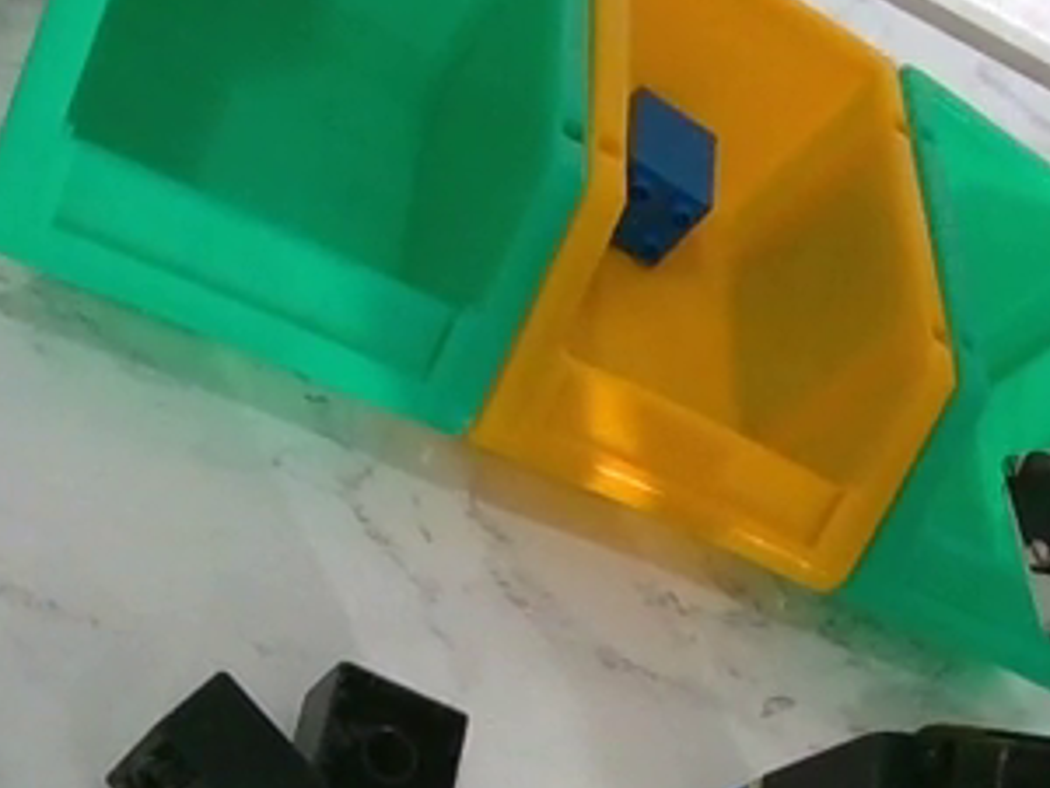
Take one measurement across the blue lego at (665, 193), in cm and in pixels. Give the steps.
True span ≈ 4.9 cm
Opposite edges: (656, 262), (678, 110)
Apparent span = √((678 - 656)² + (262 - 110)²) = 154 px
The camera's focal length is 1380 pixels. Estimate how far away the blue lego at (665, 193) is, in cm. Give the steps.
Depth = focal length · true span / apparent span = 1380 · 4.9 / 154 = 43.9 cm
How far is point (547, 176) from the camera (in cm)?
31.5
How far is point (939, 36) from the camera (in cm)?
68.7
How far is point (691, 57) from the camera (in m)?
0.44
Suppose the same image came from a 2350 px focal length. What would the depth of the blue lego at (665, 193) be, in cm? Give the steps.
Depth = focal length · true span / apparent span = 2350 · 4.9 / 154 = 74.8 cm
